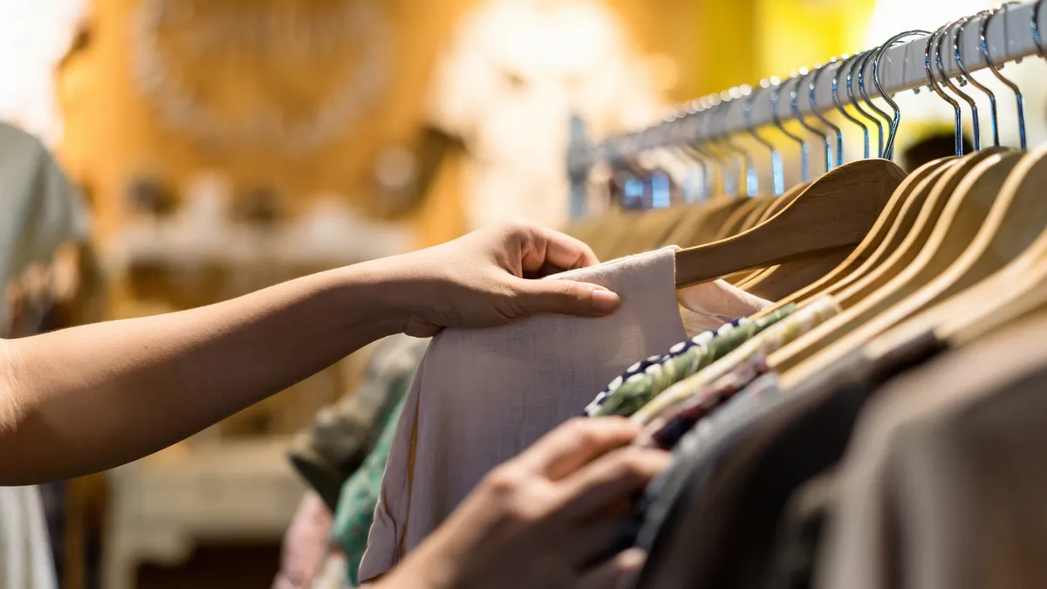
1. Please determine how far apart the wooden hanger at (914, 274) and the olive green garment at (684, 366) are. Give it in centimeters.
13.0 cm
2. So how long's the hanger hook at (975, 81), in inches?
3.2 in
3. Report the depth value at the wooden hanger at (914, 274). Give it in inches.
30.1 in
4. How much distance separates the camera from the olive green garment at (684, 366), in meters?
0.767 m
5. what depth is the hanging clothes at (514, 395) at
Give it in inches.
33.6 in
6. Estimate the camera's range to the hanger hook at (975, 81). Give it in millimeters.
875 mm
